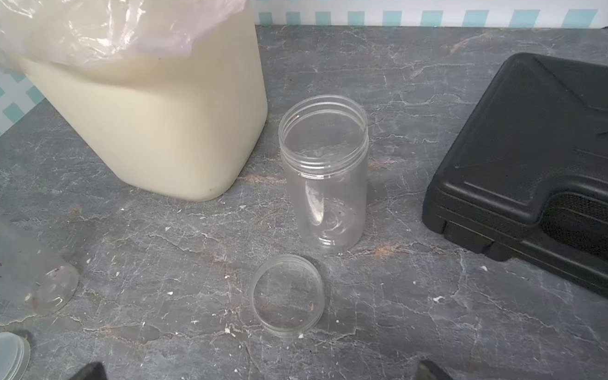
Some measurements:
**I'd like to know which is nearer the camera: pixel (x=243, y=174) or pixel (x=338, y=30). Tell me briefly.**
The nearer one is pixel (x=243, y=174).

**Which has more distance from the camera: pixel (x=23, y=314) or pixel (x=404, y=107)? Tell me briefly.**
Pixel (x=404, y=107), by depth.

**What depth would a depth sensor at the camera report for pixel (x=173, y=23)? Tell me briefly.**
It's about 6.8 inches away.

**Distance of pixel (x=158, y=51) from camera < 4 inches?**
no

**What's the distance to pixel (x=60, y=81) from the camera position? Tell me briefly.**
That's 9.3 inches.

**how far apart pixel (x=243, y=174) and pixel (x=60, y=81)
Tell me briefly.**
My estimate is 7.7 inches.

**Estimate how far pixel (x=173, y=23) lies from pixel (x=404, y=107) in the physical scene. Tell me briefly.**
Looks like 12.1 inches.

